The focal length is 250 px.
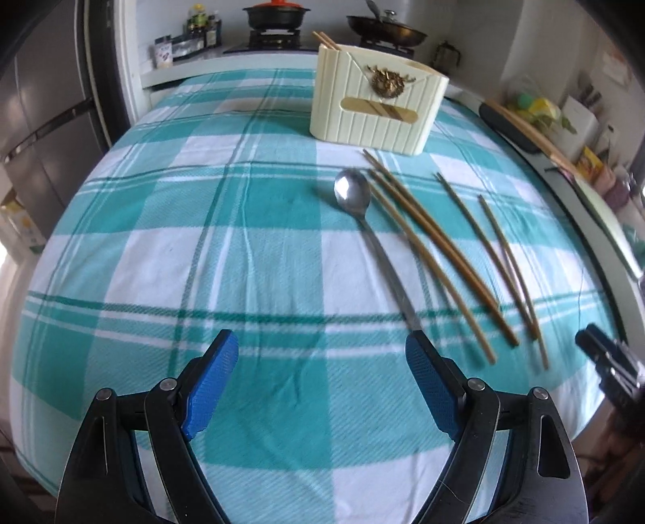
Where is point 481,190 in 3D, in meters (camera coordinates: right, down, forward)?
(0.230, -0.108, 0.289)

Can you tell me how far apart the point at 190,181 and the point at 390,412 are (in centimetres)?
27.2

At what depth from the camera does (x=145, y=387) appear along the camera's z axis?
0.116 m

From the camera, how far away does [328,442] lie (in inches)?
4.55

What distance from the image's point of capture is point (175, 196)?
21.3 centimetres

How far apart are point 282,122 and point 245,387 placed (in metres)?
0.343

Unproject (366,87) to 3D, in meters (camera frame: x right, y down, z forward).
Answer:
(0.053, -0.206, 0.228)

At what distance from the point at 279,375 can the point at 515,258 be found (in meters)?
0.273

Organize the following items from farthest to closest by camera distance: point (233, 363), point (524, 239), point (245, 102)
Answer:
point (245, 102), point (524, 239), point (233, 363)

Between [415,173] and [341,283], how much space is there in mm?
192

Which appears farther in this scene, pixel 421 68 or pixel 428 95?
pixel 421 68

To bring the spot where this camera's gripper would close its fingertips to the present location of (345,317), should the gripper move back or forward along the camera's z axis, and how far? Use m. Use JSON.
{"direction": "forward", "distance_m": 0.034}

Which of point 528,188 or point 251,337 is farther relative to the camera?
point 528,188

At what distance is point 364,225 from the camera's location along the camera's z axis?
8.46 inches

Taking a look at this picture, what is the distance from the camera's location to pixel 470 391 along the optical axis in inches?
2.55

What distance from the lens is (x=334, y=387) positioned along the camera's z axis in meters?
0.136

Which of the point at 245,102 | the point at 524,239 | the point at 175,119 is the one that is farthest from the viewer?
the point at 245,102

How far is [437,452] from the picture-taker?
0.365 ft

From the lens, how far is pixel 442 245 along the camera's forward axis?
20.8 cm

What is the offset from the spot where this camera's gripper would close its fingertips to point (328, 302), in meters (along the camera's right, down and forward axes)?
(0.006, -0.010, 0.038)

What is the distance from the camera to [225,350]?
0.333 ft

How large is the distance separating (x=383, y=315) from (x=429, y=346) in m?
0.073

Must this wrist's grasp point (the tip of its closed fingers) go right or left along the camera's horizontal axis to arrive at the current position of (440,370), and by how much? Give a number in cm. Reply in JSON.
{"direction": "right", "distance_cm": 4.4}

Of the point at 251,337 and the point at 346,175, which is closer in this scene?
the point at 251,337

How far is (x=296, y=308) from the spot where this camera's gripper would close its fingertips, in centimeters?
3.7

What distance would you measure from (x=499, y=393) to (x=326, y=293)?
12.8 cm

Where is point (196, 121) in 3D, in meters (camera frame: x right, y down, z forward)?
(-0.198, -0.233, 0.314)
